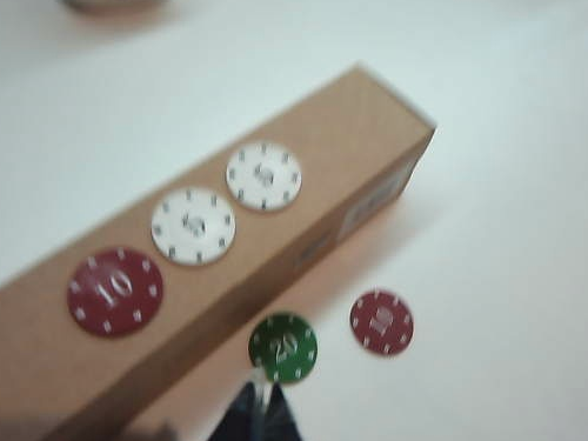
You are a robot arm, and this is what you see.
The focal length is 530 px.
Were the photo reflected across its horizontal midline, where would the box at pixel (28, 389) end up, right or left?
Left.
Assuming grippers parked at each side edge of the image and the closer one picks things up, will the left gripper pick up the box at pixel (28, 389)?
Yes.
